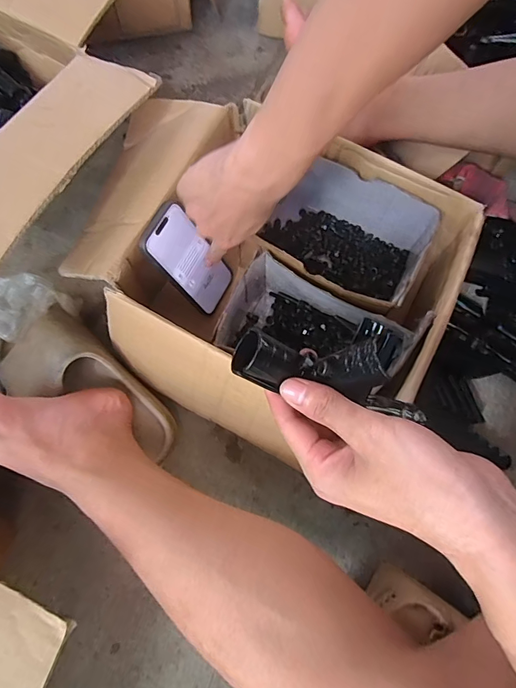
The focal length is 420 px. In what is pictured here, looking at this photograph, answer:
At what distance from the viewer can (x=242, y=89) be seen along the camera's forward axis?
67.6 cm

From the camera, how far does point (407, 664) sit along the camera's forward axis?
29.2cm

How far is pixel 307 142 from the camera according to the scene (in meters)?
0.290

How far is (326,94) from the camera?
0.264m

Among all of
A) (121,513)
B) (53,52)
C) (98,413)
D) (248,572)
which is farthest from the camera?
(53,52)

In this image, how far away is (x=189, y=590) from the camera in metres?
0.334

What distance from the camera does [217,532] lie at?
0.366 metres

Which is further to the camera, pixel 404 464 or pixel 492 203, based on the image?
pixel 492 203

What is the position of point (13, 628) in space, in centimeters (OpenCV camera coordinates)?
(-17.7, 20.2, 30.6)

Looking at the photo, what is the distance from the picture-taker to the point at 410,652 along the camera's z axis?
0.990ft

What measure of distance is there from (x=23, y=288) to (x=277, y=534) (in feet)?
1.267

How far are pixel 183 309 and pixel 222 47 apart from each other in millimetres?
518

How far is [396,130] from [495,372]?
0.334 metres

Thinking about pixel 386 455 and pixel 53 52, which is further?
pixel 53 52

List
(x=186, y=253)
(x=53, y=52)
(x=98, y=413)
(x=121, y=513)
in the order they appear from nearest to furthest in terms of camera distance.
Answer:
(x=121, y=513)
(x=98, y=413)
(x=186, y=253)
(x=53, y=52)

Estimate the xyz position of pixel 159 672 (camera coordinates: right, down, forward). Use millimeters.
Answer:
(-101, 324, 437)

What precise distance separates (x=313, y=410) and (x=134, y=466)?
0.223 meters

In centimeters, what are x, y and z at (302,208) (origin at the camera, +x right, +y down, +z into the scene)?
(6.3, -19.9, 59.2)

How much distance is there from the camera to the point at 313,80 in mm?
258

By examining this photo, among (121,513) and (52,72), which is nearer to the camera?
(121,513)

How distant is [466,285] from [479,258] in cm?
4.0

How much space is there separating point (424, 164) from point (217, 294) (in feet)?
1.237

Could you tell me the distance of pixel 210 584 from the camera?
332 mm
